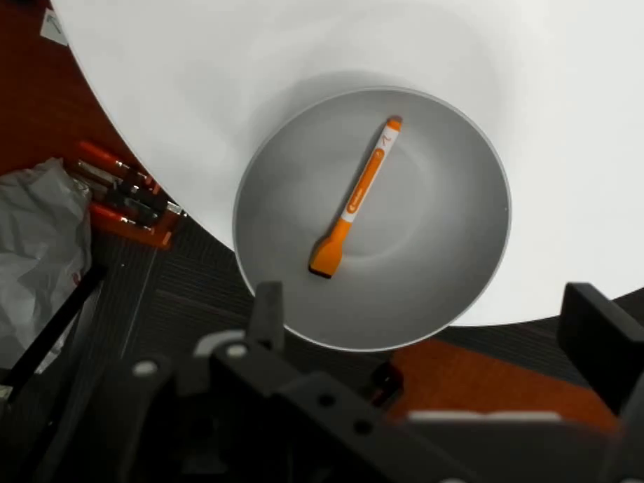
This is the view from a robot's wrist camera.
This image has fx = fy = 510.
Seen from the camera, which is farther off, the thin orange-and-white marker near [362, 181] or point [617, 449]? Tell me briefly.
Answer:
That's the thin orange-and-white marker near [362, 181].
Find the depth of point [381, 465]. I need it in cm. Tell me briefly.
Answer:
7.3cm, roughly.
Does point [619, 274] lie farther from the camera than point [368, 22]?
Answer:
Yes
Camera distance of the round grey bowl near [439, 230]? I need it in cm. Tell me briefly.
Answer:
It's roughly 37.5cm from the lens.
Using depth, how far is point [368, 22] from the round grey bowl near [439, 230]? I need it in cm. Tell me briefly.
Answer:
It comes to 15.1cm.
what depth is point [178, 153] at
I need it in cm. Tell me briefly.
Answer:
Looks like 34.7cm.
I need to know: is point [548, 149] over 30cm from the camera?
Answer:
Yes
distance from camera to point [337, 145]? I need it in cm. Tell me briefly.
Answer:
35.0cm.
